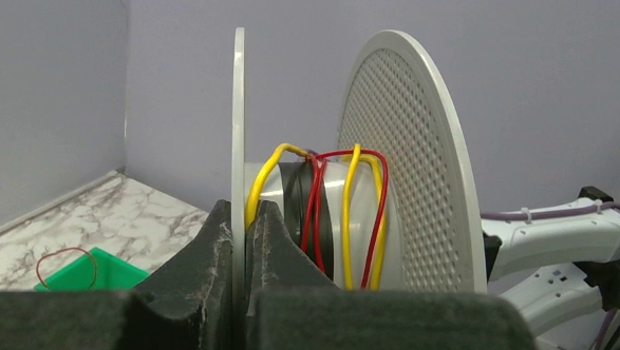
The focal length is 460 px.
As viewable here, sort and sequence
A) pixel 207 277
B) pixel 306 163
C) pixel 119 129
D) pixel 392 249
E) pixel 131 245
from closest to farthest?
pixel 207 277
pixel 392 249
pixel 306 163
pixel 131 245
pixel 119 129

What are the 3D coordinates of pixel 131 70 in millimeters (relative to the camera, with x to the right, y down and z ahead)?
(-405, -238, 995)

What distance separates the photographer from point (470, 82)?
743 mm

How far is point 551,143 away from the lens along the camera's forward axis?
73.6cm

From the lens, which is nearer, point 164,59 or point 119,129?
point 164,59

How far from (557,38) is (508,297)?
37.7 centimetres

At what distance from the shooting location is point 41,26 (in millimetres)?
750

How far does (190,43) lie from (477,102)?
559 millimetres

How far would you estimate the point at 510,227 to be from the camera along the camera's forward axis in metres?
0.503

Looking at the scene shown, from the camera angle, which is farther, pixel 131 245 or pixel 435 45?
pixel 131 245

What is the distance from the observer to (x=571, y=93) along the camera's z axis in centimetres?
69.9

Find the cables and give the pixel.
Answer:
(343,212)

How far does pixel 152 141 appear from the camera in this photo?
1052 mm

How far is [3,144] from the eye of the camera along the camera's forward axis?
0.772 metres

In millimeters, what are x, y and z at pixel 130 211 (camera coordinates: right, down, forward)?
(-385, 78, 952)

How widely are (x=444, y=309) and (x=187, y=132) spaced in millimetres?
1013

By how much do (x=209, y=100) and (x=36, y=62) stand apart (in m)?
0.333

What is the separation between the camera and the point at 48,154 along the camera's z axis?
872 millimetres
